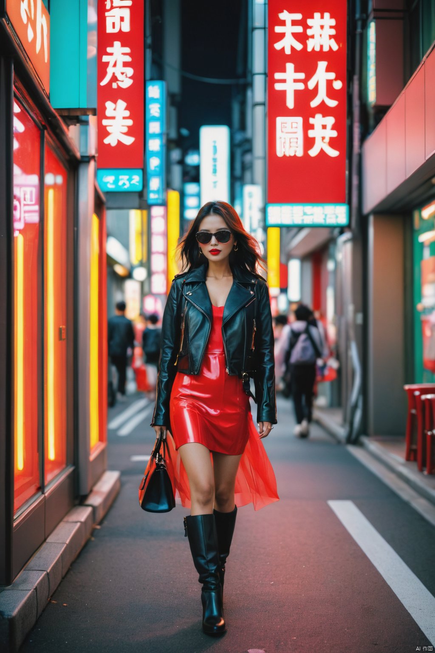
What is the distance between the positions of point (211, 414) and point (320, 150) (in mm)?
4043

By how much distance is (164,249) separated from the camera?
2228 centimetres

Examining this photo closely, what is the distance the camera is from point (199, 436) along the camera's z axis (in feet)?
10.7

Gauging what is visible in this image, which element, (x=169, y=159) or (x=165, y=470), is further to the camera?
(x=169, y=159)

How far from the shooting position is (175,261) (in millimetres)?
3855

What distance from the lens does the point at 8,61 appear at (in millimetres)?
3148

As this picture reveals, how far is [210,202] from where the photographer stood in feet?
11.8

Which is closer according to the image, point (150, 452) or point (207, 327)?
point (207, 327)

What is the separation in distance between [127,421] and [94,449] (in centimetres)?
576

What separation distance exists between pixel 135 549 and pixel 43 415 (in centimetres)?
126

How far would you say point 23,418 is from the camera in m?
3.85

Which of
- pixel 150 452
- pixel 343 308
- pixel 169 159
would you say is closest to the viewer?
pixel 150 452

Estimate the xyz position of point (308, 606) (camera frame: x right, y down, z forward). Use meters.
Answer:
(0.51, 1.57, 3.57)

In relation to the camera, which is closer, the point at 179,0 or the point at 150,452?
the point at 150,452

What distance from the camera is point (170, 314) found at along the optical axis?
11.6 feet

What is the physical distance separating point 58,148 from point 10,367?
2.20m

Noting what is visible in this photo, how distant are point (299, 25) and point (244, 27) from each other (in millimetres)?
28533

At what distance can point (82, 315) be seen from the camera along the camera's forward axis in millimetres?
5207

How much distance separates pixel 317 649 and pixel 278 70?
5097 mm

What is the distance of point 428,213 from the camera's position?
783 centimetres

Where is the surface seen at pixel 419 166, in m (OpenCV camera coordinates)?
(1.92, -1.52, 6.02)

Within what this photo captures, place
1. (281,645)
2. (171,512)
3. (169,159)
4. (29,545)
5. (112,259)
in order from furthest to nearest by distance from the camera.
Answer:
(169,159) > (112,259) > (171,512) > (29,545) > (281,645)

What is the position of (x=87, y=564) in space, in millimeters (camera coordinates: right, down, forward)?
(-883, 1615, 4301)
